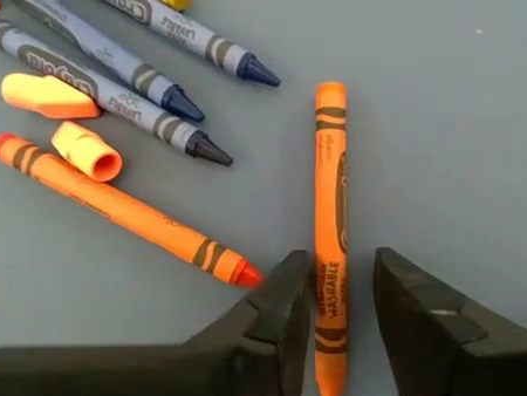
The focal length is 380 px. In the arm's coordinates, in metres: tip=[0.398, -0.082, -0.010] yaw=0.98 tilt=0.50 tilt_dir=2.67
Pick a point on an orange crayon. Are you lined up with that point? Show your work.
Orange crayon: at (330, 223)
Spot straight below the gripper: (341, 273)
Offset right in the image: about -0.003 m
Offset up in the image: about 0.014 m
Image right, in the arm's axes = (cos(yaw), sin(yaw)) = (cos(0.98), sin(0.98)) = (0.557, 0.830)
Image up, in the arm's axes = (-sin(yaw), cos(yaw)) = (-0.830, 0.557)
Move = offset right * image right + offset up * image up = -0.003 * (0.557, 0.830) + 0.014 * (-0.830, 0.557) = (-0.013, 0.005) m
New position = tip + move = (0.398, -0.082) + (-0.013, 0.005) = (0.385, -0.077) m
Length of the move = sqrt((-0.013)^2 + 0.005^2) = 0.014 m
Lined up (within 0.02 m)? 0.014 < 0.02, so yes
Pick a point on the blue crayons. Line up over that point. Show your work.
Blue crayons: at (131, 74)
Spot straight below the gripper: (341, 273)
Offset right in the image: about -0.061 m
Offset up in the image: about 0.057 m
Image right, in the arm's axes = (cos(yaw), sin(yaw)) = (cos(0.98), sin(0.98)) = (0.557, 0.830)
Image up, in the arm's axes = (-sin(yaw), cos(yaw)) = (-0.830, 0.557)
Move = offset right * image right + offset up * image up = -0.061 * (0.557, 0.830) + 0.057 * (-0.830, 0.557) = (-0.081, -0.019) m
New position = tip + move = (0.398, -0.082) + (-0.081, -0.019) = (0.317, -0.101) m
Length of the move = sqrt((-0.081)^2 + (-0.019)^2) = 0.083 m
Lined up to begin with (within 0.02 m)? 0.083 >= 0.02, so no
